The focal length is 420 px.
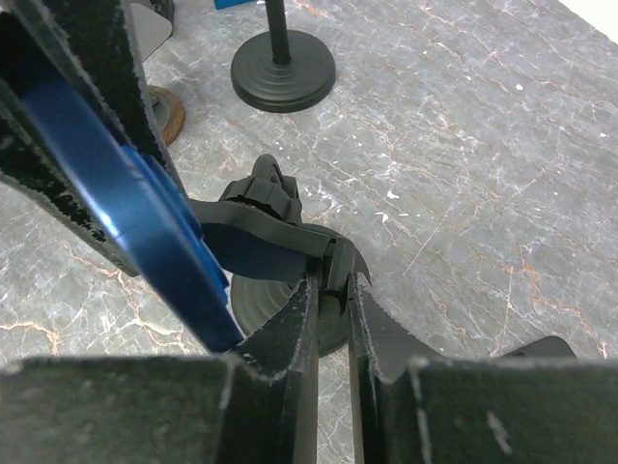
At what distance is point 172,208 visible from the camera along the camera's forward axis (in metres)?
0.062

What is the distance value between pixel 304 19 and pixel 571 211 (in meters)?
0.365

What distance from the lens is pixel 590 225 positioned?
357 mm

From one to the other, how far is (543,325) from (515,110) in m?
0.228

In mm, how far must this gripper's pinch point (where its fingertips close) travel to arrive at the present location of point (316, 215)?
230

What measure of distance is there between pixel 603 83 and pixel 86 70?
20.89 inches

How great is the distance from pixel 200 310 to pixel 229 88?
422mm

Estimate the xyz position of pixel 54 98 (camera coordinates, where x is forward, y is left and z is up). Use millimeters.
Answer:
(66, 38, 20)

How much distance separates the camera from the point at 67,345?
335 mm

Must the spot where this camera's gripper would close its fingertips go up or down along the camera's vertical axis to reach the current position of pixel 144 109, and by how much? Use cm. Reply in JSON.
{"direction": "up", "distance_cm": 4.0}

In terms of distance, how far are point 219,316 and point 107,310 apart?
310 mm

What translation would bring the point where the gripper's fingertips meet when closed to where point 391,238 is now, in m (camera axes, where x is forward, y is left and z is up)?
(0.213, -0.063, 0.012)

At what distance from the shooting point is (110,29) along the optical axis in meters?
0.067

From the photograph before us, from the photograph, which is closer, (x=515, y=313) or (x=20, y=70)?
(x=20, y=70)

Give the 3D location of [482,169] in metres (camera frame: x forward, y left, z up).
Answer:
(0.390, -0.167, 0.060)

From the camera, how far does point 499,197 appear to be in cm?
37.5

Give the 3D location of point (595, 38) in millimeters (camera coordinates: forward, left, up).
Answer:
(467, -339, 230)

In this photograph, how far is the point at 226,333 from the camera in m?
0.085

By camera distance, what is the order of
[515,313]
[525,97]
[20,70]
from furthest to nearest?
[525,97]
[515,313]
[20,70]

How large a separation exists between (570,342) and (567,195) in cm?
14.0

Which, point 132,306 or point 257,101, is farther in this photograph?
point 257,101

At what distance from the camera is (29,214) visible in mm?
393

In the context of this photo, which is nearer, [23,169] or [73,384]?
[73,384]

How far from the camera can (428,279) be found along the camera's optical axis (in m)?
0.343

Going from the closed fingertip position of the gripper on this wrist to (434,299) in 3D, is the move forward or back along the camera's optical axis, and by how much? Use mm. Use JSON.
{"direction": "forward", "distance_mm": 186}

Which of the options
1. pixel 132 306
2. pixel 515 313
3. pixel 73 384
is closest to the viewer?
pixel 73 384

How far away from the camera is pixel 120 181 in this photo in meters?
0.058
